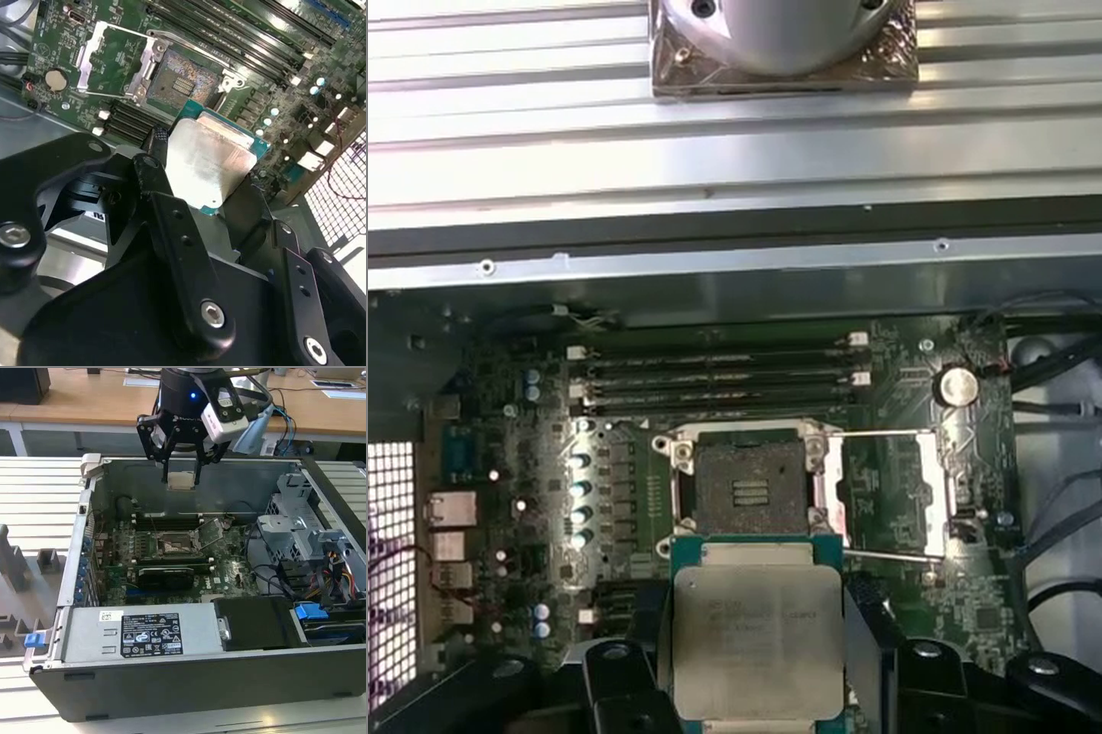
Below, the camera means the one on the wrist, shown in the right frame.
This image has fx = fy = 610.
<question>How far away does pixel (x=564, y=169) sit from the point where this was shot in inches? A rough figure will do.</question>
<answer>about 14 in</answer>
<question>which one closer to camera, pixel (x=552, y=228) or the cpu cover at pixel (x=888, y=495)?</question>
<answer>pixel (x=552, y=228)</answer>
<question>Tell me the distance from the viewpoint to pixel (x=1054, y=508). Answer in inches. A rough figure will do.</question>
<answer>about 13 in</answer>
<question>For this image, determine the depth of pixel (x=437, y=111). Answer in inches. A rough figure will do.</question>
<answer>about 14 in</answer>
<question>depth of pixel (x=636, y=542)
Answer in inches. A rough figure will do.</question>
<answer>about 13 in</answer>
